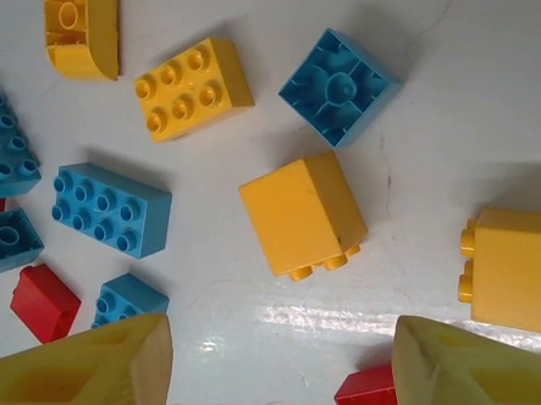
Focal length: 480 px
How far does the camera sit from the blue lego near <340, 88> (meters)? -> Looks like 0.187 meters.
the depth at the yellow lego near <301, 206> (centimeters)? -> Its depth is about 17.8 centimeters.
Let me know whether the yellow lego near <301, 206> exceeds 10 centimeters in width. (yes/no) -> No
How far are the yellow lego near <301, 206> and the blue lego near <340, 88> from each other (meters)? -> I'd say 0.049 meters.
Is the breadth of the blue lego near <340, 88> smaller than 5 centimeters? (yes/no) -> Yes
